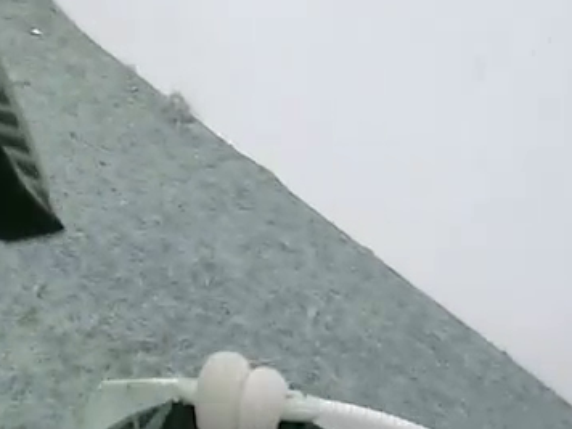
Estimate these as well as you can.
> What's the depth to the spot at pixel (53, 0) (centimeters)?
75.9 centimetres
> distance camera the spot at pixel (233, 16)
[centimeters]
63.0 centimetres
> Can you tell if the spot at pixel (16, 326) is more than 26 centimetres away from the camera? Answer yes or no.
yes
